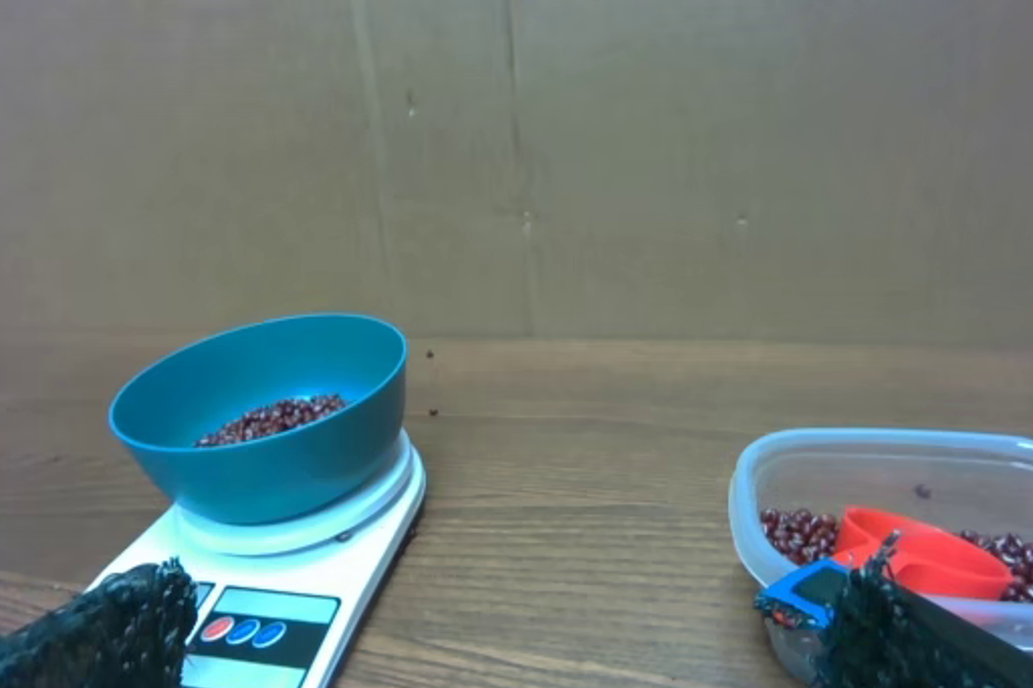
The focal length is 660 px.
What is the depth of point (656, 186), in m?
0.572
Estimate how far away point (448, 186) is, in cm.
61.7
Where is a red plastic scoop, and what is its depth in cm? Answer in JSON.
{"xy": [941, 565], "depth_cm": 27.9}
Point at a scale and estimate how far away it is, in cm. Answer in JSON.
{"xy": [287, 576], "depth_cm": 34.0}
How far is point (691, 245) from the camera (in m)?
0.586
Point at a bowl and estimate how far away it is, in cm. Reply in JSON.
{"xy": [265, 481], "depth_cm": 32.5}
